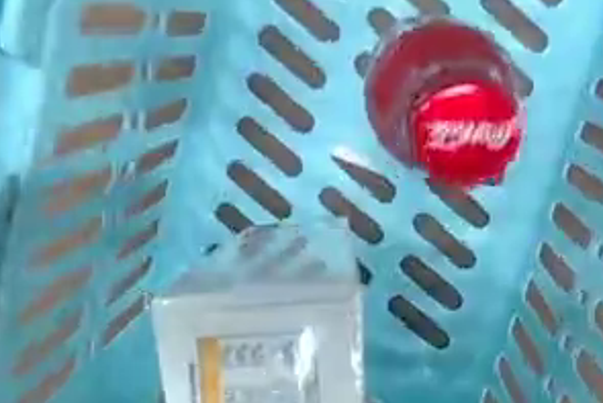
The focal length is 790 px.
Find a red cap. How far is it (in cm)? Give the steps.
Position in the image: (465, 127)
Edges: (409, 131), (522, 131)
Size in pixels = 522 − 409 = 113 px
True size ≈ 2.7 cm
Distance from the camera = focal length × true size ÷ size in pixels = 790 × 2.7 ÷ 113 = 18.9 cm
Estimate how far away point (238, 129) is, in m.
0.382
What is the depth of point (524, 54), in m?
0.367
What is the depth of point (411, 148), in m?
0.200
